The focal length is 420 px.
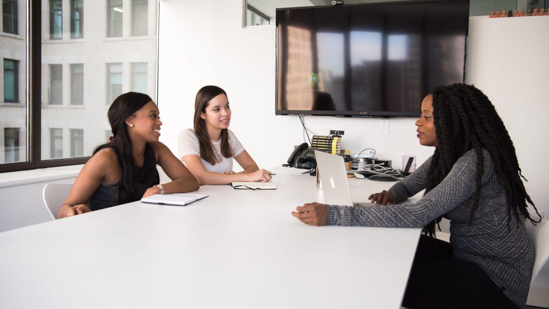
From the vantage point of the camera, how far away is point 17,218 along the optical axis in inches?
115

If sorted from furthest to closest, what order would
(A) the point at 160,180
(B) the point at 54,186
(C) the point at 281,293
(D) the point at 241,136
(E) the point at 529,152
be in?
(D) the point at 241,136
(E) the point at 529,152
(A) the point at 160,180
(B) the point at 54,186
(C) the point at 281,293

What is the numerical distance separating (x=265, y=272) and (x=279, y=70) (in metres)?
3.15

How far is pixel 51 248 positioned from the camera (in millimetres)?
1103

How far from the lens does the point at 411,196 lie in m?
2.04

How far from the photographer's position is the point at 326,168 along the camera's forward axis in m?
1.59

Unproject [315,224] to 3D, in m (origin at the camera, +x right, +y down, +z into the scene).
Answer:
(0.13, 0.23, 1.36)

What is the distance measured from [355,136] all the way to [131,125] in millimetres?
2254

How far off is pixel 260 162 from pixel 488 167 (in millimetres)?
2828

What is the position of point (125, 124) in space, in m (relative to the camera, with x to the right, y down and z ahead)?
(-0.74, -0.15, 2.07)

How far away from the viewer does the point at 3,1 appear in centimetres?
300

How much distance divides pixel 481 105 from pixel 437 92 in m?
0.18

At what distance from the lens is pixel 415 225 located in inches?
53.3

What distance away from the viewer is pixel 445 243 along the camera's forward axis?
1808 millimetres

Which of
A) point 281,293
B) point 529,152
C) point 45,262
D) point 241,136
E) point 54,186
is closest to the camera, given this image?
point 281,293

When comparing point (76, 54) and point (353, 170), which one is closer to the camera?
point (353, 170)

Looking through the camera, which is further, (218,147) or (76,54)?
(76,54)

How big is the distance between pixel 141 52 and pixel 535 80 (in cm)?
368

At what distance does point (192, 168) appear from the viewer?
242 centimetres

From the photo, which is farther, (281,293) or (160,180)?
(160,180)

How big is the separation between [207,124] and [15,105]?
1.56 meters

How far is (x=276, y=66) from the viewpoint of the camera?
3.91 m

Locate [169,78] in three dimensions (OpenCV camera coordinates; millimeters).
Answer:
(-1105, -793, 4371)
